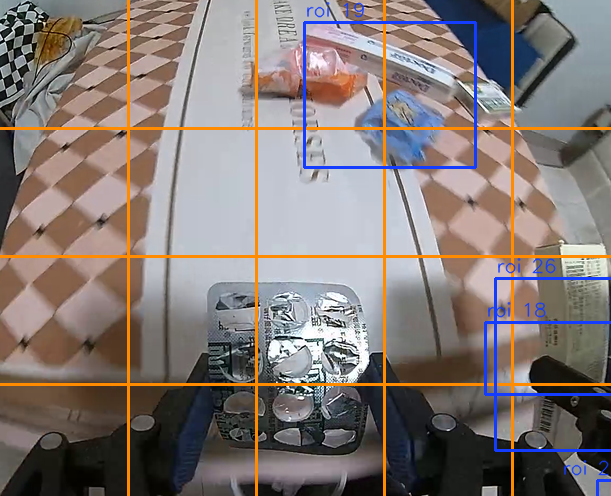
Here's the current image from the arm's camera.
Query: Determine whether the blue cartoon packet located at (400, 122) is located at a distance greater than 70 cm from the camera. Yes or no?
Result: no
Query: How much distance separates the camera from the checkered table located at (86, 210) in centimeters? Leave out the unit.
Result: 28.3
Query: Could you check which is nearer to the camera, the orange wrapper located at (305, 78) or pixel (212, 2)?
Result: orange wrapper located at (305, 78)
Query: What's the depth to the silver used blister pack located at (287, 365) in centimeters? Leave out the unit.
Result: 11.4
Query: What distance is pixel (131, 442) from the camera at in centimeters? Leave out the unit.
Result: 5.9
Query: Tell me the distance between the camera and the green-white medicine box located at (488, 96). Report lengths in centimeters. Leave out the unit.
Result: 40.1
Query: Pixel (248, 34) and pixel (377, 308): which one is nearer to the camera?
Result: pixel (377, 308)
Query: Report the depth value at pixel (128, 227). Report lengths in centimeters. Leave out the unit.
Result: 27.9
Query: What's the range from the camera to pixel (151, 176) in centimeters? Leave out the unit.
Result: 30.5
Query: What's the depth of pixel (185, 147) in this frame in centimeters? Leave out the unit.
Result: 32.5
